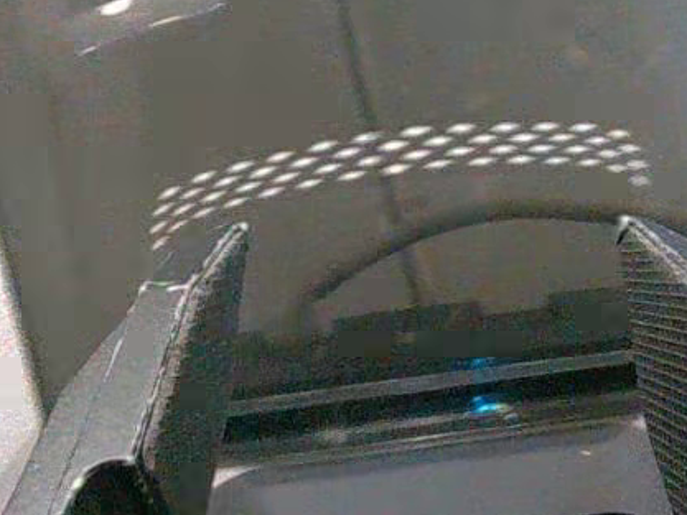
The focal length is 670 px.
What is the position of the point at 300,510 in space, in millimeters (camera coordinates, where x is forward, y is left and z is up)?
(394, 24, -146)

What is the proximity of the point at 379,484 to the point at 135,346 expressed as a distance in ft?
1.096

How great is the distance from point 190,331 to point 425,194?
29.1 centimetres

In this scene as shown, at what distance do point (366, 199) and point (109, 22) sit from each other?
0.158 m

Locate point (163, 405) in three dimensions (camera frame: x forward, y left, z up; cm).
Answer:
(7.4, 1.9, -1.6)

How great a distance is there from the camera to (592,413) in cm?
37.8

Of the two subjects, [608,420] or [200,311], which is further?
[608,420]

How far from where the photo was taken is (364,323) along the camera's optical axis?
389 mm

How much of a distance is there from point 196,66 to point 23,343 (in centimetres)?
17.7

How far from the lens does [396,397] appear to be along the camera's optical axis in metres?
0.392

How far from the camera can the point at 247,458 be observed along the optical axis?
387 millimetres

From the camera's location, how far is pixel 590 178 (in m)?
0.358

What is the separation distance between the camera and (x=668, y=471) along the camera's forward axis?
0.301 feet

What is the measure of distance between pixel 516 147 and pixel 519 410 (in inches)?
5.90

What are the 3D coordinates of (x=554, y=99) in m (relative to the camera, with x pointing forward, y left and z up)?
(0.344, -0.110, 0.083)

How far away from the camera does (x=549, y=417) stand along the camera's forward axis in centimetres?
38.1

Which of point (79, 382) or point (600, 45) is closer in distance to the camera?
point (79, 382)

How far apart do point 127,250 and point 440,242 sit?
17.0 cm

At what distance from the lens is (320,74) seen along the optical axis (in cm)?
33.9

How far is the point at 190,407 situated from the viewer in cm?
8.1

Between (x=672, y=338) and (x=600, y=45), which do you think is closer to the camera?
(x=672, y=338)
